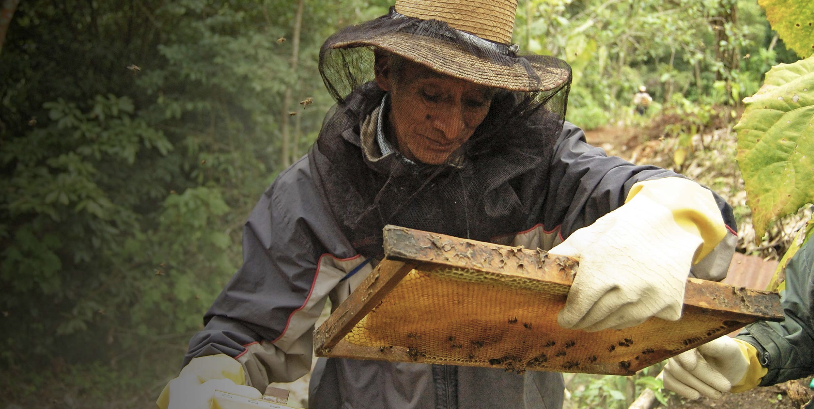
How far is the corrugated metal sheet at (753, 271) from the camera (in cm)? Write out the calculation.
Opposite edges: (729, 266), (772, 275)
Physical size ≈ 22.3 cm
Size in pixels = sqrt((772 - 729)^2 + (275 - 266)^2) = 44 px
Focal length ≈ 630 px
Distance = focal length * physical size / size in pixels = 630 * 22.3 / 44 = 319.3 cm
